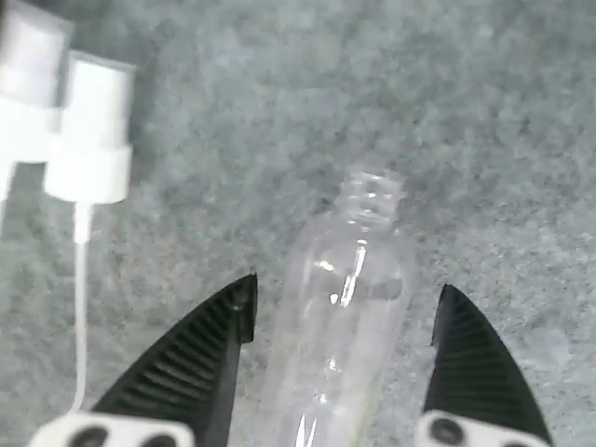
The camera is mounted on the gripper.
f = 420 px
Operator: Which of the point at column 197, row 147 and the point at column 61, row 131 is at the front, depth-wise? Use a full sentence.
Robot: Between the point at column 197, row 147 and the point at column 61, row 131, the one more in the foreground is the point at column 61, row 131.
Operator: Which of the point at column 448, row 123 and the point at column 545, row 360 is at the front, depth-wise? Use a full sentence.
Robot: Between the point at column 448, row 123 and the point at column 545, row 360, the one more in the foreground is the point at column 448, row 123.
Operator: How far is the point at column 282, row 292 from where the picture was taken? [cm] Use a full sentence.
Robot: Measured from the camera, the point at column 282, row 292 is 16.1 centimetres away.
